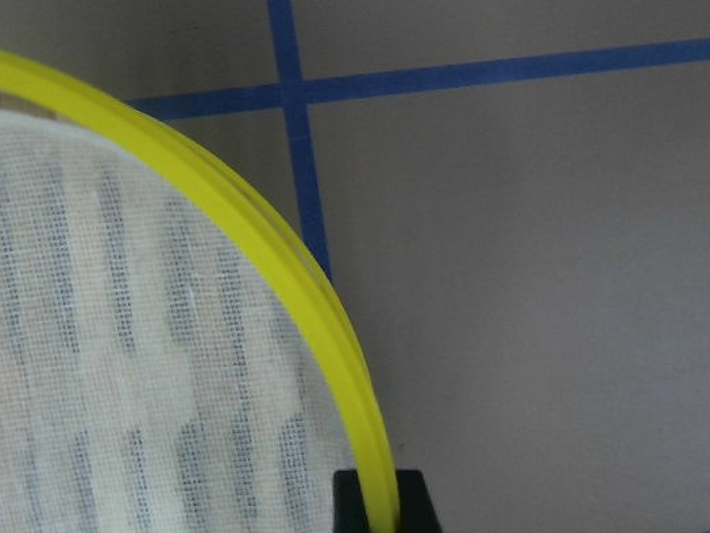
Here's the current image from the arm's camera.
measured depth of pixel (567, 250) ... 29.0 cm.
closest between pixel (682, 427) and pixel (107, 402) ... Pixel (107, 402).
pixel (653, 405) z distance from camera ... 30.3 cm.
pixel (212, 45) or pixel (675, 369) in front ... Pixel (212, 45).
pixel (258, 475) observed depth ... 18.1 cm.
